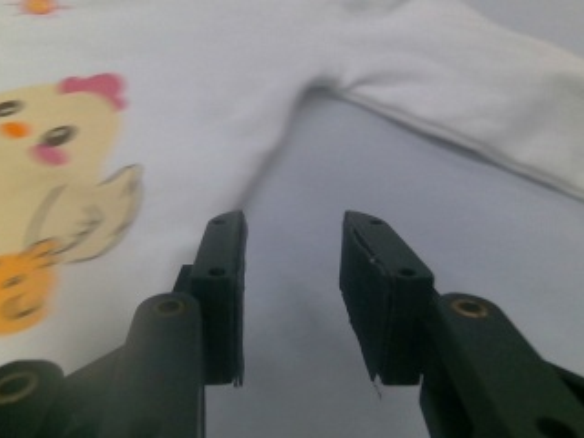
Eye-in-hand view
Prompt: Give the depth of pixel [285, 329] relative to the camera.
A) 5.0 centimetres B) 12.2 centimetres C) 19.3 centimetres D) 7.8 centimetres
Response: B) 12.2 centimetres

Prompt: Which sits further from the lens, pixel [491, 92] or pixel [210, 303]?
A) pixel [210, 303] B) pixel [491, 92]
Response: B) pixel [491, 92]

Prompt: Need the farther of pixel [482, 287] and pixel [420, 137] from the camera.
A) pixel [482, 287] B) pixel [420, 137]
Response: B) pixel [420, 137]

Prompt: How far apart, point to point, are pixel [210, 303] and pixel [285, 329]?
A) 42.1 centimetres B) 5.7 centimetres C) 11.1 centimetres D) 21.7 centimetres
Response: B) 5.7 centimetres

Prompt: What's the camera depth reading for pixel [252, 119]?
A) 11.4 centimetres B) 16.3 centimetres
Response: B) 16.3 centimetres

